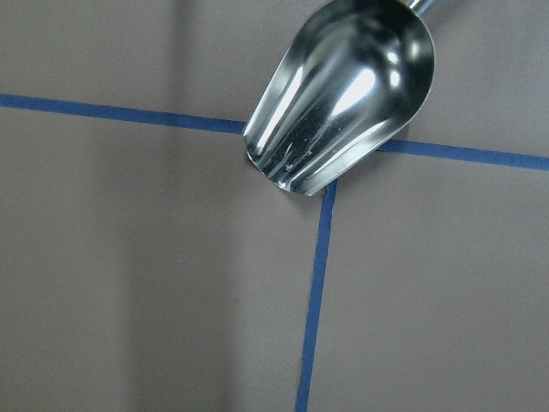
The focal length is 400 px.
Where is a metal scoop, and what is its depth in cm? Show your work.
Pixel: (352, 79)
Edges: (285, 54), (405, 124)
Size in pixels = √((405 - 285)² + (124 - 54)²) = 139 px
Real size ≈ 9.5 cm
Distance = focal length × real size / size in pixels = 400 × 9.5 / 139 = 27.3 cm
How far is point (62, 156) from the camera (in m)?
0.32
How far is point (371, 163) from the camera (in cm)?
30.9
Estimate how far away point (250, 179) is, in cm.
31.3
